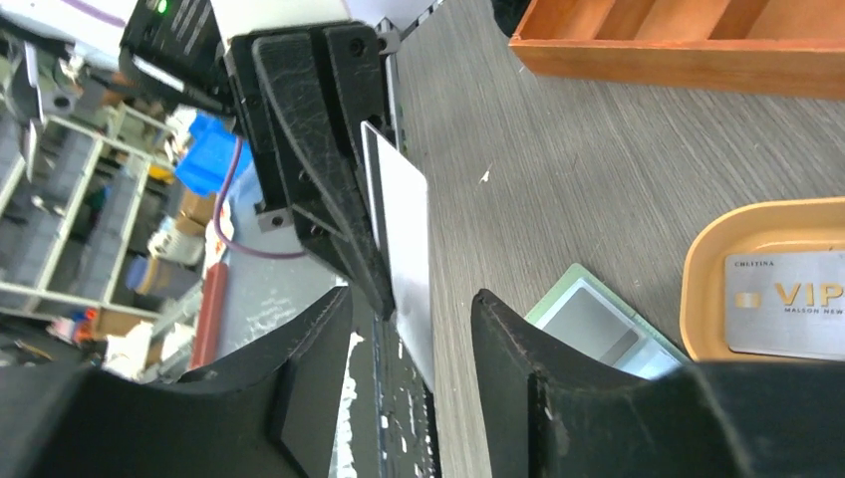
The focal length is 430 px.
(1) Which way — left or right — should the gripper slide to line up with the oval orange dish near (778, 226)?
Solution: right
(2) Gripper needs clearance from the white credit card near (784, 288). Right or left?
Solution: left
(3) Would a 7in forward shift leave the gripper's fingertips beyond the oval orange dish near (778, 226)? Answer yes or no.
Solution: yes
